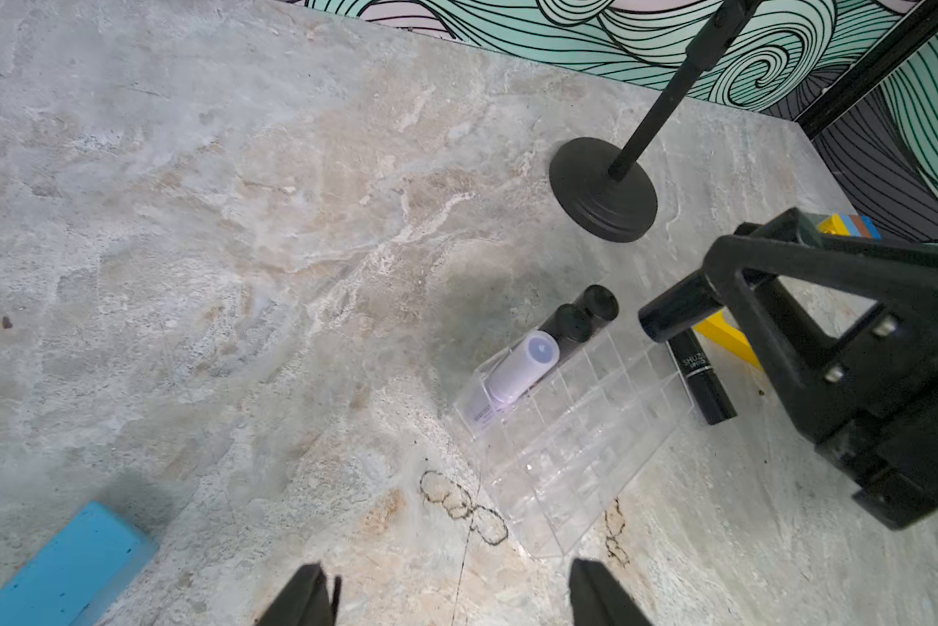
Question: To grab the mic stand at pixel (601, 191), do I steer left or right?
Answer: Right.

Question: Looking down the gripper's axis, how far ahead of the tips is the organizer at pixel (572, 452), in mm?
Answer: Roughly 168 mm.

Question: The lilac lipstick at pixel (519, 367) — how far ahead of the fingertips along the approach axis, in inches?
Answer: Roughly 4.2 in.

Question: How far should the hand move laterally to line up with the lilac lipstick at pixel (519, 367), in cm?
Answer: Right by 3.0 cm.

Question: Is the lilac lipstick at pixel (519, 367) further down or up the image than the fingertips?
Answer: Up.

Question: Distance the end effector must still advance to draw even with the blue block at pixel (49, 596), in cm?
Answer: Roughly 4.5 cm.

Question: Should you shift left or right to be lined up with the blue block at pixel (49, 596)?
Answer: Left.

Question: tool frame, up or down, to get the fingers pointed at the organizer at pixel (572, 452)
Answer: Down.

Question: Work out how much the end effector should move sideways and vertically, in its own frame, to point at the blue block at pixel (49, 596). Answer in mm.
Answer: Left by 154 mm, then down by 71 mm.

